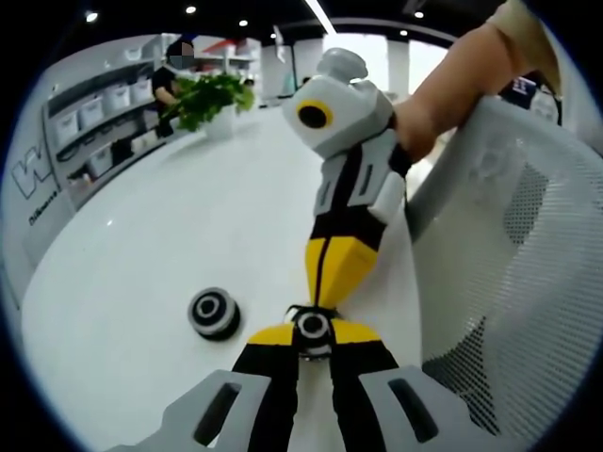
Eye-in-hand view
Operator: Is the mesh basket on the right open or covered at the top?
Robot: The basket is open at the top.
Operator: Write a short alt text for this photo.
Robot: A gripper with yellow-tipped jaws holds a small round part over a white table.
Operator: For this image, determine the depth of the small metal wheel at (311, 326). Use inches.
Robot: 4.8 inches
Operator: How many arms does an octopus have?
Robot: Eight arms
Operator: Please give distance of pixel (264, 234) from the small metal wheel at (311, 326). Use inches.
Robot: 5.0 inches
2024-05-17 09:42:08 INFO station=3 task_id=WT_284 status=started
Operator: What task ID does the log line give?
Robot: The task ID is WT_284.
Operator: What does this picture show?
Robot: A wide-angle view of a white table where grippers with yellow tips meet at a small dark round part, with a similar part lying nearby, a grey mesh basket on the right and a leafy plant and shelves in the background.
